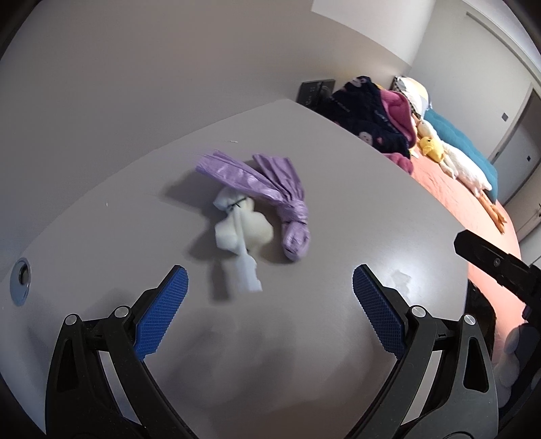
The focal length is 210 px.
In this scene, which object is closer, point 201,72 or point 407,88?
point 201,72

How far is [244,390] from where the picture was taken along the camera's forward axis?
0.389 ft

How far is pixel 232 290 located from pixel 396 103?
580mm

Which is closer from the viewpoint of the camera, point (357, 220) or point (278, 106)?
point (357, 220)

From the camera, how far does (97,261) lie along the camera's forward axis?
0.491ft

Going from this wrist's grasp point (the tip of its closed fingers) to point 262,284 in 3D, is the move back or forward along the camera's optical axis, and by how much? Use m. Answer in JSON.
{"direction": "forward", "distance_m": 0.046}

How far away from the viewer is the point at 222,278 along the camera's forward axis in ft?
0.568

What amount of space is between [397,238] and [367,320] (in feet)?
0.403

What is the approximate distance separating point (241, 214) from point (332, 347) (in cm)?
14.6

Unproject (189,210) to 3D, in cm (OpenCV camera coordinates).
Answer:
(-8.6, -0.5, 20.7)

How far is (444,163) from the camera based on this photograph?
1.026 meters

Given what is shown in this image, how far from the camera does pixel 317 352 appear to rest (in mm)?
147

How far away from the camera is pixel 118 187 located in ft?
0.670

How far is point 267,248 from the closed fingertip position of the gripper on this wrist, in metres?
0.068

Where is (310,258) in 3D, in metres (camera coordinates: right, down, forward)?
(0.039, 0.044, 0.200)

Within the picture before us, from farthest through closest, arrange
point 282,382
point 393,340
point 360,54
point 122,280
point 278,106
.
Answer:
point 360,54, point 278,106, point 122,280, point 282,382, point 393,340

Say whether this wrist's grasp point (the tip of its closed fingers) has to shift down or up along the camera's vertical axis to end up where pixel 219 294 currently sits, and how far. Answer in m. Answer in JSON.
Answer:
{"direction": "down", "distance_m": 0.033}

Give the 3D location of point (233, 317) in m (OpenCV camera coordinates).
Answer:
(-0.031, 0.086, 0.155)

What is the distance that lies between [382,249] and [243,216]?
168mm

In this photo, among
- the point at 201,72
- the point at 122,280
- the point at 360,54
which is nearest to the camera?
the point at 122,280

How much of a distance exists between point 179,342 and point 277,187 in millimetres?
173

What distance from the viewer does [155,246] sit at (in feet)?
0.577

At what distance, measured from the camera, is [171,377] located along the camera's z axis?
0.112 metres

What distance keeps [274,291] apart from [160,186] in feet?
0.566

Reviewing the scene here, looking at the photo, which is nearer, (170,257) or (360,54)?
(170,257)

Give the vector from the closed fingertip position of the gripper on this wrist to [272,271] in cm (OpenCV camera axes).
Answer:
(0.1, 1.7, 5.6)

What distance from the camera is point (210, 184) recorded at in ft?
0.764
